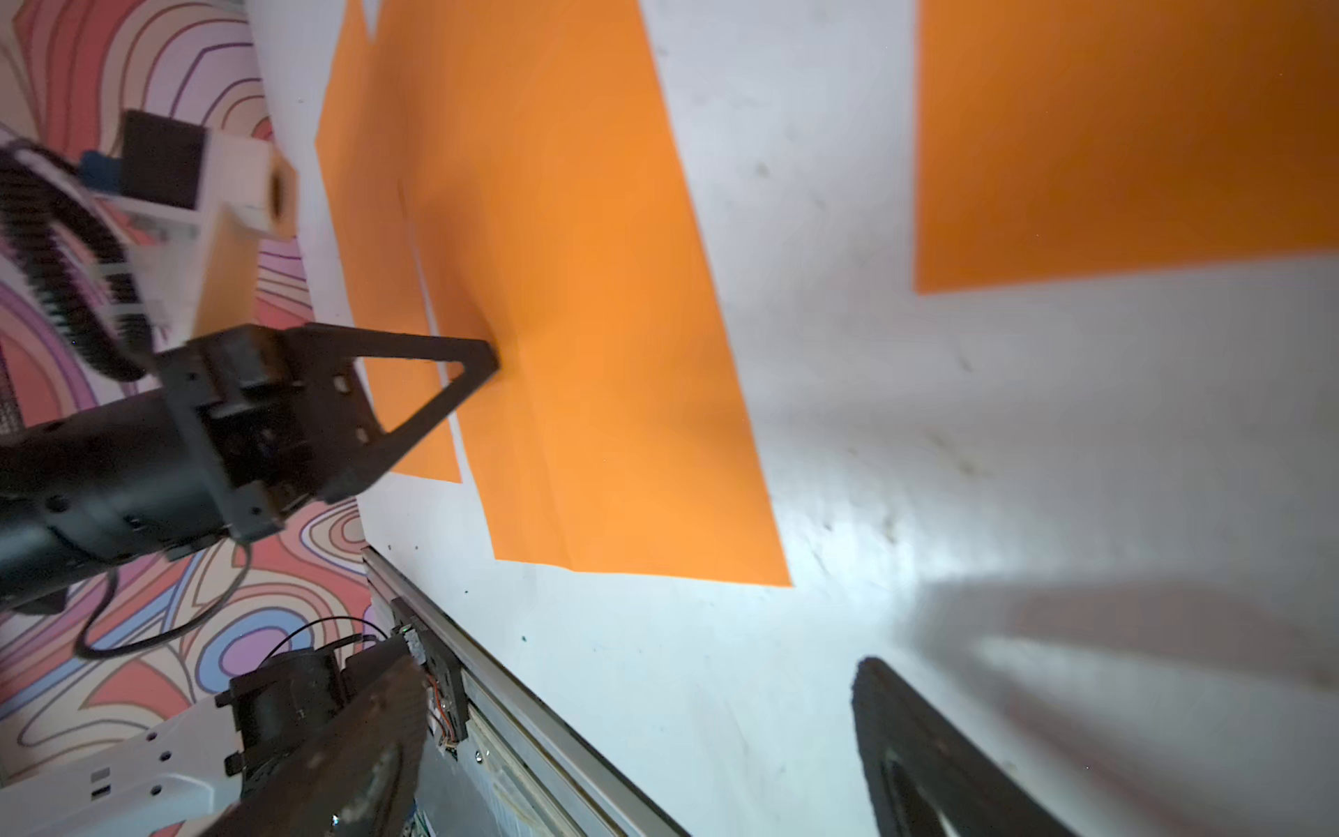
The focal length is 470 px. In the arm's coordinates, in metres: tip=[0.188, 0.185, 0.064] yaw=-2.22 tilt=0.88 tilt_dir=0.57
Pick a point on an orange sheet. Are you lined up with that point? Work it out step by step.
Orange sheet: pixel (1127, 134)
Going straight down, the gripper lands at: (792, 590)
Error right in the picture ≈ 0.052 m
Error up in the picture ≈ 0.093 m
Picture right, in the arm's axes = (cos(yaw), sin(yaw)) = (cos(-2.22), sin(-2.22)) = (-0.605, -0.797)
Picture up, in the arm's axes = (-sin(yaw), cos(yaw)) = (0.797, -0.605)
Move = error right · picture right + error up · picture up = 0.052 · (-0.605, -0.797) + 0.093 · (0.797, -0.605) = (0.043, -0.098) m
Target = tip + move = (0.188, 0.185) + (0.043, -0.098) = (0.231, 0.087) m
Length of the move = √(0.043² + (-0.098)²) = 0.107 m
Lined up (within 0.02 m)? 0.107 ≥ 0.02, so no
